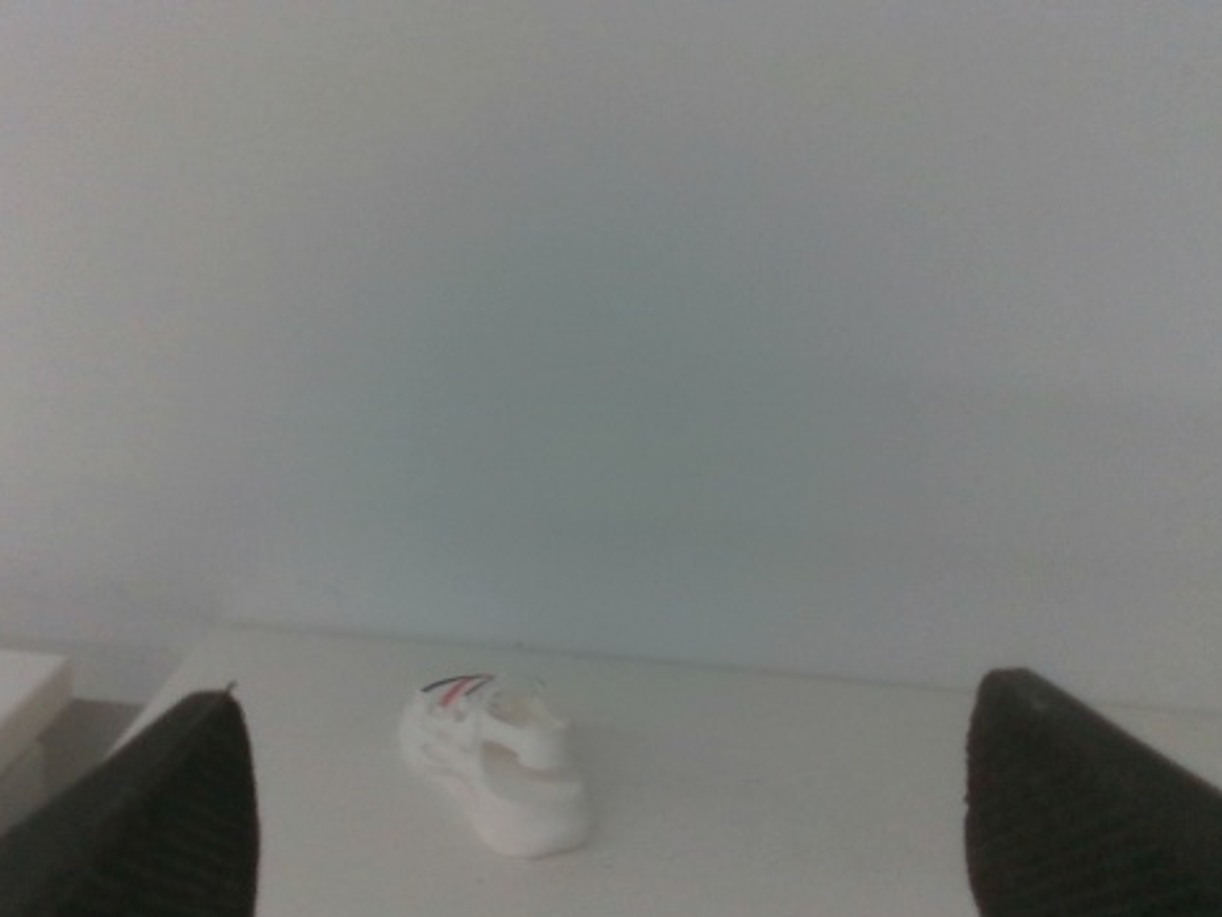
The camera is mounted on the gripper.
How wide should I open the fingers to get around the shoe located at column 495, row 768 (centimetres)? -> Around 5.8 centimetres, I'd say.
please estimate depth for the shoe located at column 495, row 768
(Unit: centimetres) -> 51.5 centimetres from the camera.
